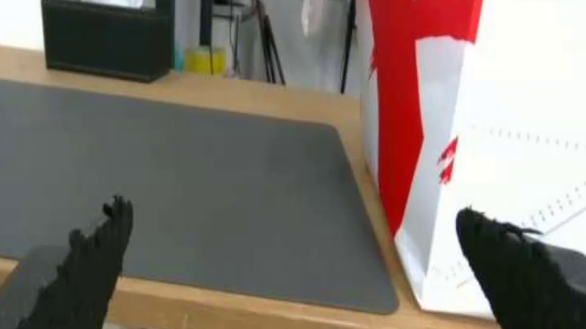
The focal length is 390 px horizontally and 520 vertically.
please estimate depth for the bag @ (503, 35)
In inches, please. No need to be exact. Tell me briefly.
About 8 in.
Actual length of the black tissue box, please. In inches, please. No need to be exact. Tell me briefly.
I'd say 9 in.
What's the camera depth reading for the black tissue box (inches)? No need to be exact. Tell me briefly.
About 28 in from the camera.
